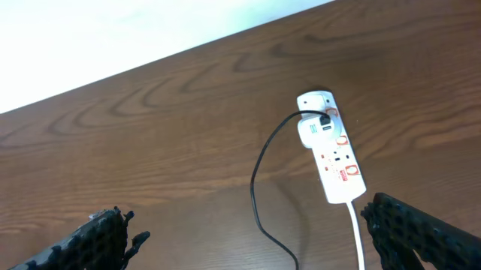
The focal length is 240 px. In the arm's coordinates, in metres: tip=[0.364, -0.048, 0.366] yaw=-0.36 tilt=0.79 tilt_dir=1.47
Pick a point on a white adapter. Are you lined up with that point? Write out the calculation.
White adapter: at (323, 134)
Where the gripper would land if lowered straight down: (290, 218)
Gap right in the image ≈ 0.067 m
Gap up in the image ≈ 0.135 m
Image right, in the arm's axes = (cos(yaw), sin(yaw)) = (cos(-0.36), sin(-0.36)) = (0.936, -0.352)
Image up, in the arm's axes = (-sin(yaw), cos(yaw)) = (0.352, 0.936)
Move = gap right × image right + gap up × image up = 0.067 × (0.936, -0.352) + 0.135 × (0.352, 0.936) = (0.110, 0.103) m
Goal = tip + move = (0.364, -0.048) + (0.110, 0.103) = (0.474, 0.055) m
Length of the move = √(0.110² + 0.103²) = 0.151 m
Lined up (within 0.02 m)? 0.151 ≥ 0.02, so no
